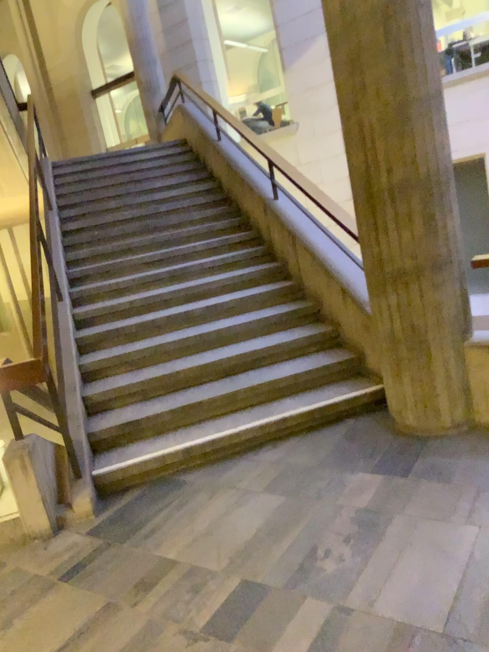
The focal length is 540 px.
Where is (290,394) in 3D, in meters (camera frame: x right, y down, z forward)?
(0.33, 0.53, 3.73)

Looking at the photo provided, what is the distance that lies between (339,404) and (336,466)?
65cm

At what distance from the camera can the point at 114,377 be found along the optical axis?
3.90 meters

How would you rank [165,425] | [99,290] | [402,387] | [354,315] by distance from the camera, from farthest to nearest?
[99,290]
[354,315]
[165,425]
[402,387]

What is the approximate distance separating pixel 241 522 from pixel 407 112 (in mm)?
2201

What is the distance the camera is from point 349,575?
208 centimetres

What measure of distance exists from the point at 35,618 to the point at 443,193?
2.78 metres

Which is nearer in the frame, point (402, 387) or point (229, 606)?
point (229, 606)

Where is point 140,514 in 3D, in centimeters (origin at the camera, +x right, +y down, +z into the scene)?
(-55, 104, 287)

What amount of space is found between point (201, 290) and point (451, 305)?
7.94 ft

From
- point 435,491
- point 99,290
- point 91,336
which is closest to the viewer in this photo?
point 435,491

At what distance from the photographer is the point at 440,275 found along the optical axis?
2.92 meters

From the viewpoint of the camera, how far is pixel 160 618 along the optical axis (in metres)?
2.08

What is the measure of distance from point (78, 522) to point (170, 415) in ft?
3.15

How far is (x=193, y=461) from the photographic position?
131 inches

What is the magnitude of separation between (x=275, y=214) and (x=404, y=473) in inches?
114

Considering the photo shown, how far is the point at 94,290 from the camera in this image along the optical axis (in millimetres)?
4777

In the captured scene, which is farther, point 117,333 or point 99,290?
point 99,290

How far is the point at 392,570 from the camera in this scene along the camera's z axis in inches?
81.1

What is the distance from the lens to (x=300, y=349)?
4109 mm

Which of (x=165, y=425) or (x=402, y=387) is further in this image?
(x=165, y=425)

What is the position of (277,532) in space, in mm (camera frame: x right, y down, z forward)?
(157, 975, 2455)

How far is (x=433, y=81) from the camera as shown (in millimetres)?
2748
